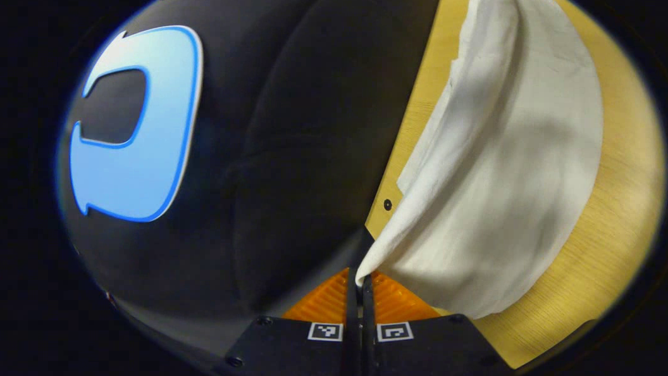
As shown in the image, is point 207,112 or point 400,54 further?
point 400,54

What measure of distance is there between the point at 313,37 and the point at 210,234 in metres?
0.344

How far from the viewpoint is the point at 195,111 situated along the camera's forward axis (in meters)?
0.172

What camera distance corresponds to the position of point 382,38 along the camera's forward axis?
23.5 cm

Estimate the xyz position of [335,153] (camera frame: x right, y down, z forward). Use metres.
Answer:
(0.002, -0.061, 0.310)

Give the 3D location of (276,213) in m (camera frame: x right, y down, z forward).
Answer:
(-0.091, 0.044, 0.305)

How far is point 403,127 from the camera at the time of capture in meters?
0.361

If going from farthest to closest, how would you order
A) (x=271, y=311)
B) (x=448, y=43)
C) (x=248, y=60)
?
(x=271, y=311)
(x=448, y=43)
(x=248, y=60)

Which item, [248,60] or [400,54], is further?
[400,54]

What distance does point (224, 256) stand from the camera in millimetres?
286

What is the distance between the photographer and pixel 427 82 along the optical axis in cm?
30.7

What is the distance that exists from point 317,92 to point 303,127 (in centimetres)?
5.7

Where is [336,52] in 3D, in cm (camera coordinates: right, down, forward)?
(-0.5, -21.0, 22.1)

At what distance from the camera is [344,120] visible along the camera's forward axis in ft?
0.945

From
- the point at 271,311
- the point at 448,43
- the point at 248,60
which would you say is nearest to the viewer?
the point at 248,60

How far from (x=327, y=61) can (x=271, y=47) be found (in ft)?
0.267

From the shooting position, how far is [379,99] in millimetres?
300

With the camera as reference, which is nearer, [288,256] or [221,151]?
[221,151]

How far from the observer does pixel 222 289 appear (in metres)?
0.309

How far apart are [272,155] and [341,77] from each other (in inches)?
6.12

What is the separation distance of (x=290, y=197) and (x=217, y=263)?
0.621 ft

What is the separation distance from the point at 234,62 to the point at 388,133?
0.947 ft

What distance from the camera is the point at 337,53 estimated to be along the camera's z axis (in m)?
0.223
